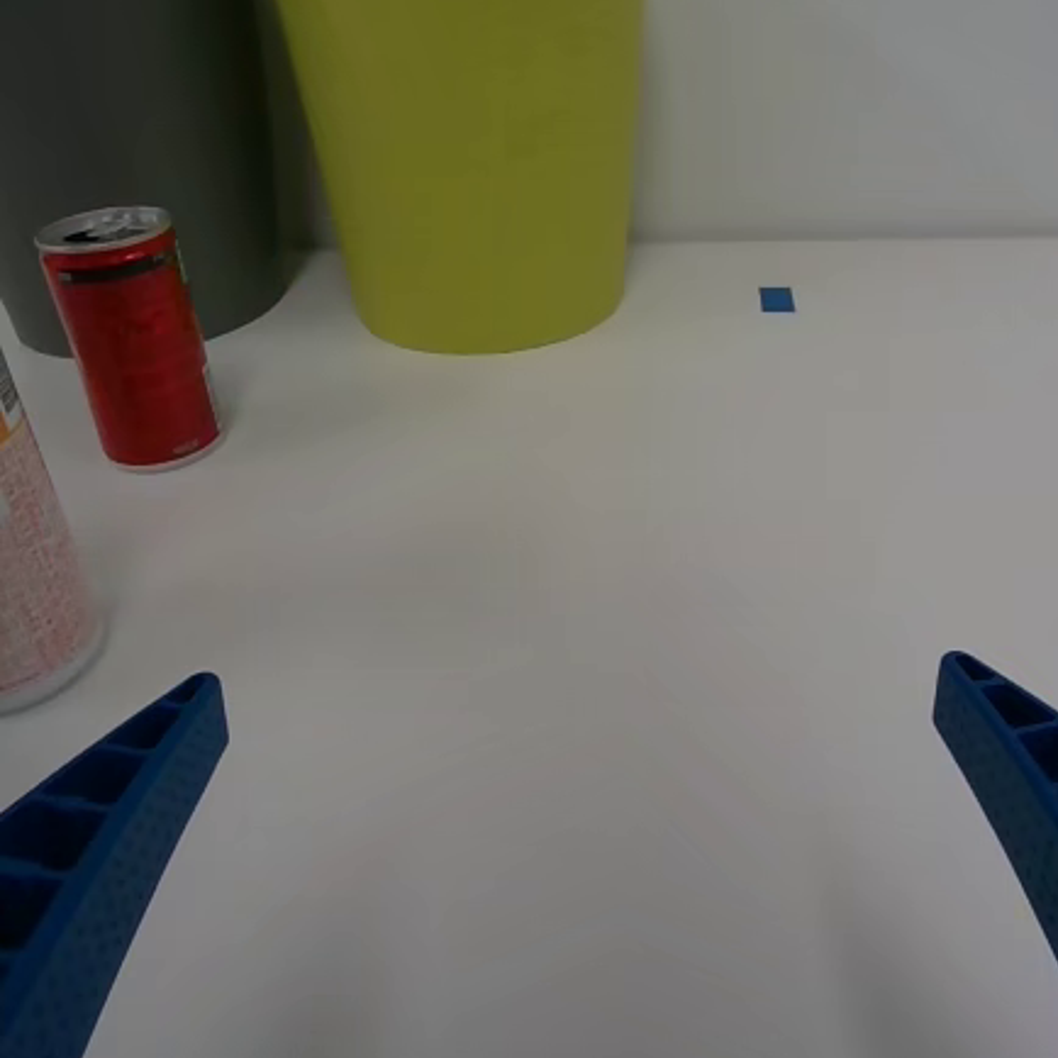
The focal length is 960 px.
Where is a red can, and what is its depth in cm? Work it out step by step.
Position in the image: (123, 301)
Opposite edges: (98, 209), (166, 466)
Apparent span = sqrt((166 - 98)^2 + (466 - 209)^2) = 266 px
Real span ≈ 11.4 cm
Distance from the camera = focal length * real span / apparent span = 960 * 11.4 / 266 = 41.1 cm
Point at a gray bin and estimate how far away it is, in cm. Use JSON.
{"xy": [123, 47], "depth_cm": 44.5}
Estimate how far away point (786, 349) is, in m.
0.503
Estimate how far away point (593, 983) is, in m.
0.220
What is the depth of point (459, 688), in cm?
30.2
